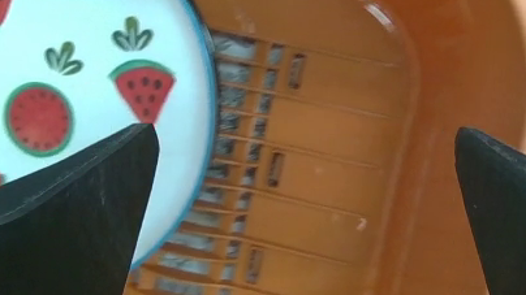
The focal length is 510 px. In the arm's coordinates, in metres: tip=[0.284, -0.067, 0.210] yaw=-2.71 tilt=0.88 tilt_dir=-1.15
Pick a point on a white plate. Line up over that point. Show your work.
White plate: at (51, 38)
Going straight down, the gripper lands at: (304, 105)
Gap right in the picture ≈ -0.124 m
Gap up in the picture ≈ 0.036 m
Picture right, in the arm's axes = (cos(yaw), sin(yaw)) = (cos(-2.71), sin(-2.71)) = (-0.908, -0.418)
Picture up, in the arm's axes = (-sin(yaw), cos(yaw)) = (0.418, -0.908)
Move = gap right · picture right + gap up · picture up = -0.124 · (-0.908, -0.418) + 0.036 · (0.418, -0.908) = (0.128, 0.019) m
Goal = tip + move = (0.284, -0.067) + (0.128, 0.019) = (0.412, -0.048) m
Length of the move = √(0.128² + 0.019²) = 0.129 m
Lined up already (within 0.02 m)? 0.129 ≥ 0.02, so no
